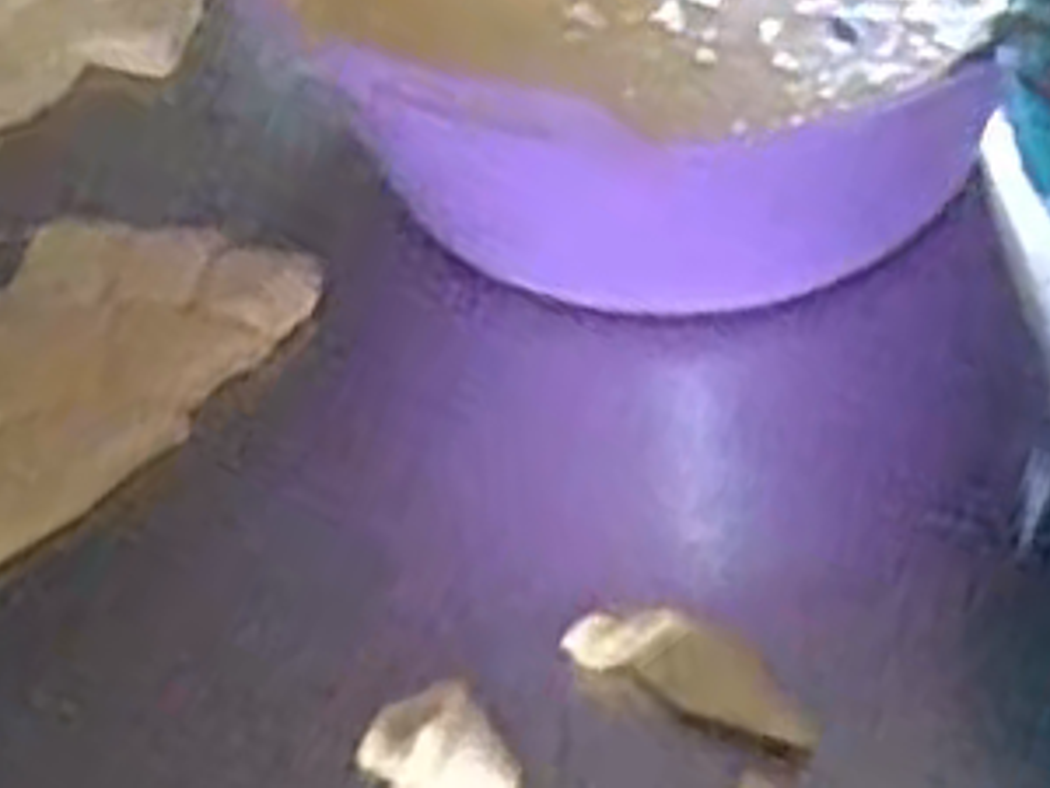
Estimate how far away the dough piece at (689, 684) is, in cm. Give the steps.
Edge pixels: (572, 623), (818, 744)
Real span ~ 7.7 cm
Span in pixels = sqrt((818 - 572)**2 + (744 - 623)**2) = 274 px
Focal length ~ 2160 px
Distance from the camera = focal length * real span / span in pixels = 2160 * 7.7 / 274 = 60.7 cm
